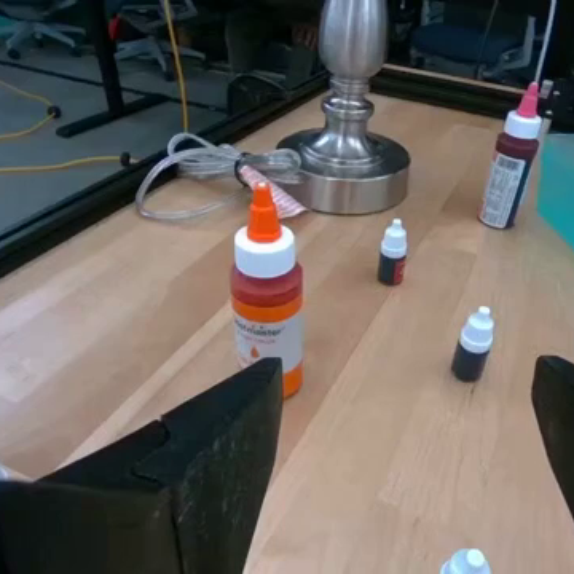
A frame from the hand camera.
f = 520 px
Input: Listing them right to left as the camera sees them, which should I name first, the orange-topped bottle at (x=263, y=271) or the pink-topped bottle at (x=518, y=137)?
a: the orange-topped bottle
b: the pink-topped bottle
Output: b: the pink-topped bottle
Input: In 'from the camera, the pink-topped bottle at (x=518, y=137) is on the ___ of the orange-topped bottle at (x=263, y=271)', which option is incorrect, left or right?
a: right
b: left
Output: b: left
Input: In a Cartesian frame with y pointing up over the image, would subtracting the y of the pink-topped bottle at (x=518, y=137) from the y of the orange-topped bottle at (x=263, y=271) give a positive or negative number?
a: negative
b: positive
Output: a: negative
Input: If a loop walks image rows from top to bottom, which of the pink-topped bottle at (x=518, y=137) or the orange-topped bottle at (x=263, y=271) does it hit last?
a: the orange-topped bottle
b: the pink-topped bottle
Output: a: the orange-topped bottle
